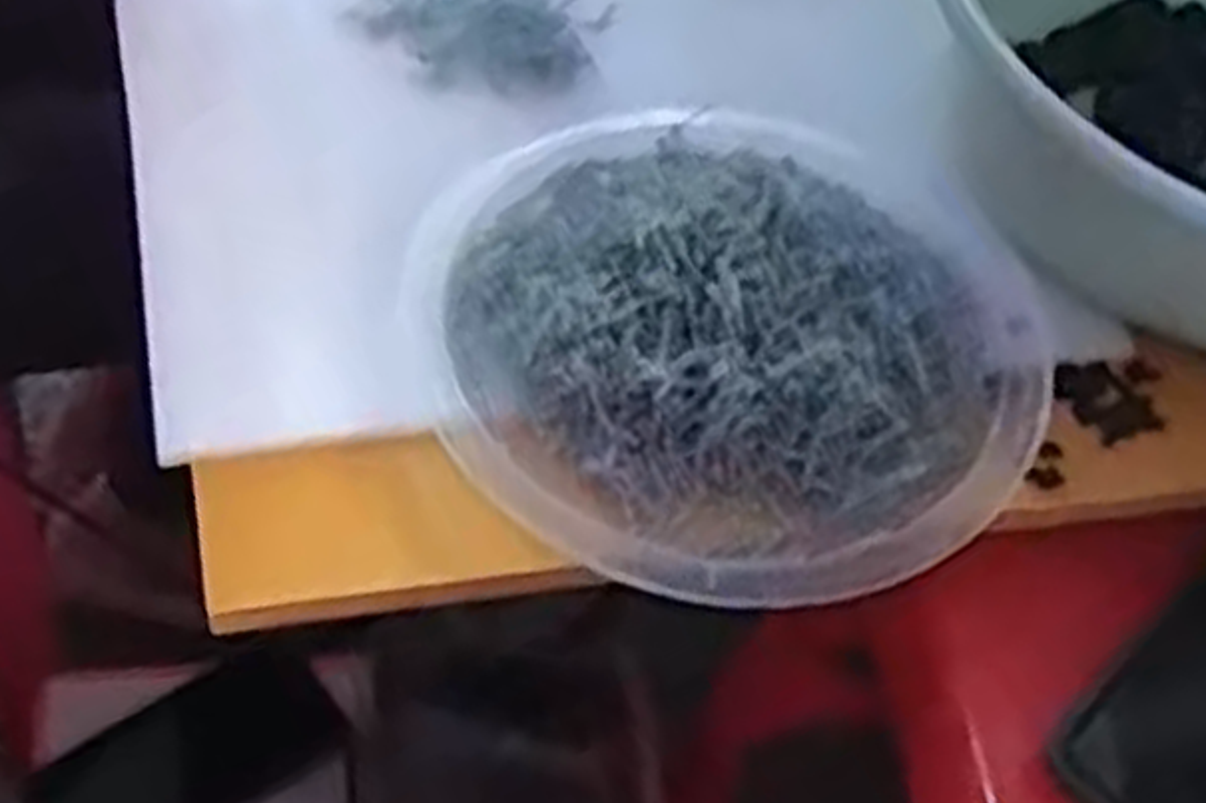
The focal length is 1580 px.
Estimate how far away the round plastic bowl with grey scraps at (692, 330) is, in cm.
58.9
